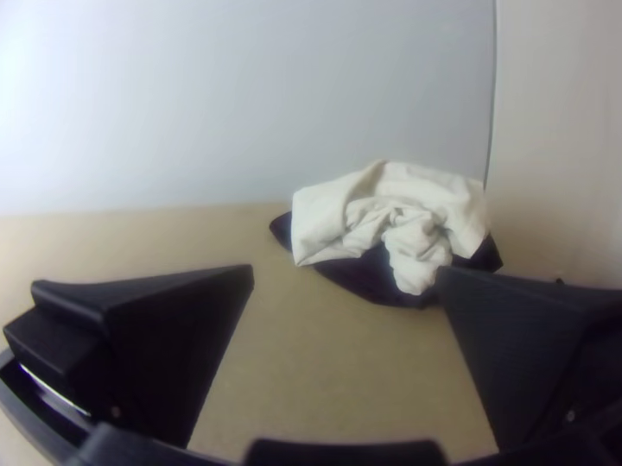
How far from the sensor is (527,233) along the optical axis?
0.799m

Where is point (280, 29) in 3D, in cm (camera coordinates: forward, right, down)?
(51.7, -7.8, -42.2)

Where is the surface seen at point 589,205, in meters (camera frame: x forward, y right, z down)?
(0.793, 1.106, -0.069)

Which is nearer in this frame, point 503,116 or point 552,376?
point 552,376

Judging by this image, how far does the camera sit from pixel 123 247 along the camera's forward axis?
0.412 metres

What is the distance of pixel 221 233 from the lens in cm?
45.3

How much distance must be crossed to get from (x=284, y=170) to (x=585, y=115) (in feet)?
3.351

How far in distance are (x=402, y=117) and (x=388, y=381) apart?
22.93 inches

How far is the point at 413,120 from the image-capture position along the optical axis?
625mm

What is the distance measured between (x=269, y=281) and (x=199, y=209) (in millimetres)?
281

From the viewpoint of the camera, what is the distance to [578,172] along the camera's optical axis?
720mm

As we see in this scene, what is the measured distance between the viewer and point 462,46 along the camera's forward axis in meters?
0.545

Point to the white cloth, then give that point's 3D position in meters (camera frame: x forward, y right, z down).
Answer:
(321, 226), at (0.349, 0.013, -0.008)

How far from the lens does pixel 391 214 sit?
1.008ft

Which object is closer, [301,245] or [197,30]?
[301,245]

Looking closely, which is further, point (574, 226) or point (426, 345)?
point (574, 226)

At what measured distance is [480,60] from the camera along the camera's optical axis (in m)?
0.562

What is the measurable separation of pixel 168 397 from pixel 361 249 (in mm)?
301
